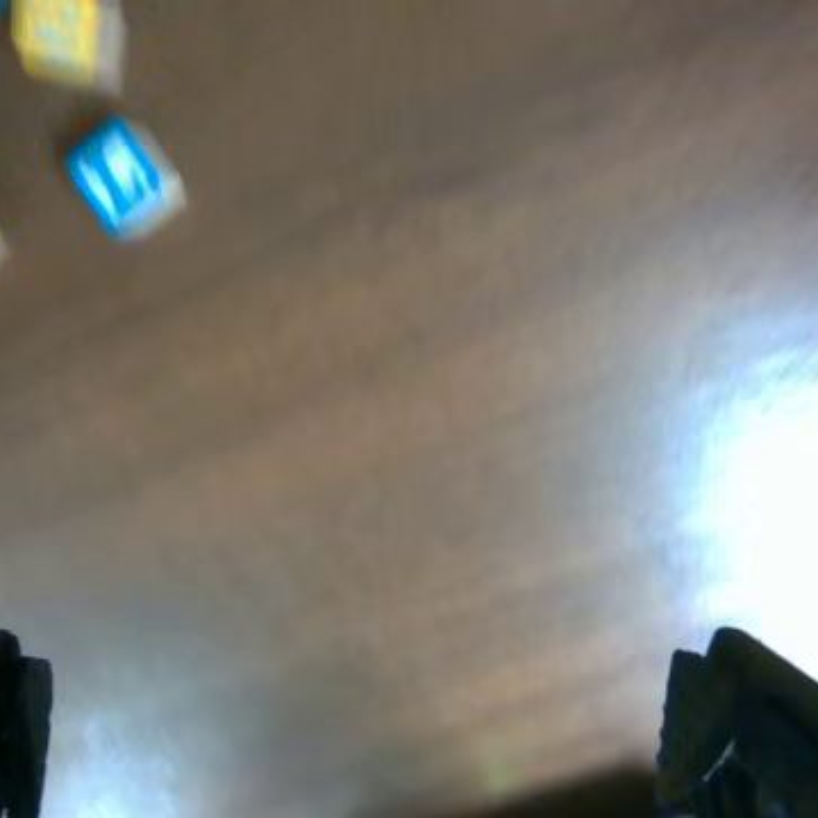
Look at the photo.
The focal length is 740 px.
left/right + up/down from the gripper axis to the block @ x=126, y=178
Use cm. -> 8.2 centimeters to the left, 3.1 centimeters up.
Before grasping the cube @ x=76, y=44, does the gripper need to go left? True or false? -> True.
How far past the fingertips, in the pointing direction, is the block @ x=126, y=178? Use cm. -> 24.5 centimeters.
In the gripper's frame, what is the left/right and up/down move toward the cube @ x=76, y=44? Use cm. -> 10.0 centimeters to the left, 8.2 centimeters up.
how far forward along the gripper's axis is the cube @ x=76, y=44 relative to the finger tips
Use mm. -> 259 millimeters.
